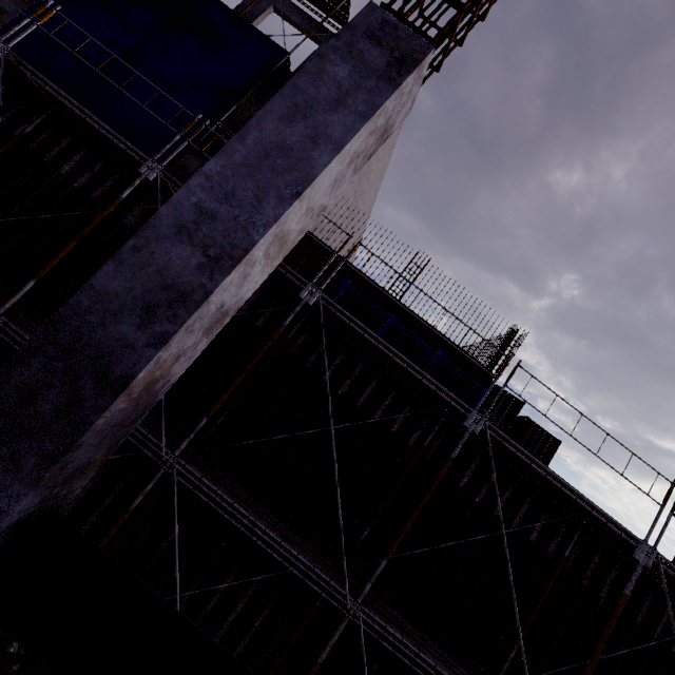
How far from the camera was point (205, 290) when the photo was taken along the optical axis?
6.73 ft

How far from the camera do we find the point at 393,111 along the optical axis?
268 centimetres

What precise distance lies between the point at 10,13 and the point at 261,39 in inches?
435

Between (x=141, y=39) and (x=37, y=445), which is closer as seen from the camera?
(x=37, y=445)

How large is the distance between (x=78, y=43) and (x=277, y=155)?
16.5 m

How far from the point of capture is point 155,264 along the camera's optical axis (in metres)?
2.05

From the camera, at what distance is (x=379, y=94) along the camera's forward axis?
240cm

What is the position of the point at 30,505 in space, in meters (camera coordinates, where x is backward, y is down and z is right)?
(-1.87, 0.93, -1.70)

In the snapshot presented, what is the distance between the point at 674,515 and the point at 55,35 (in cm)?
2278

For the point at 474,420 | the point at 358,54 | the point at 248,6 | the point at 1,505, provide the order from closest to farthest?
1. the point at 1,505
2. the point at 358,54
3. the point at 474,420
4. the point at 248,6

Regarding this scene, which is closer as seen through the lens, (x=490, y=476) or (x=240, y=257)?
(x=240, y=257)

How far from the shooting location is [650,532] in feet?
21.0

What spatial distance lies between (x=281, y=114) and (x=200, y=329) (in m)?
1.56

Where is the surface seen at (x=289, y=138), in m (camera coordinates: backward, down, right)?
(-2.28, -1.34, -0.32)

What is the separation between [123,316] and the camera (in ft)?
6.51

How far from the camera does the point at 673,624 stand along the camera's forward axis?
610cm

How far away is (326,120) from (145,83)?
1434 centimetres

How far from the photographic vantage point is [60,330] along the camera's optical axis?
1.94 metres

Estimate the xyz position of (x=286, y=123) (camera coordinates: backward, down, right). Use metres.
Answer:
(-2.29, -1.45, -0.35)

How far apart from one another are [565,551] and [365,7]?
10.2 meters

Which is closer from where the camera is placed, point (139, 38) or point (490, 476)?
point (490, 476)

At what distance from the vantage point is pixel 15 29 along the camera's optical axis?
6.87m

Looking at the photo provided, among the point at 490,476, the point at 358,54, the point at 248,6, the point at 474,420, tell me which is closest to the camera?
the point at 358,54
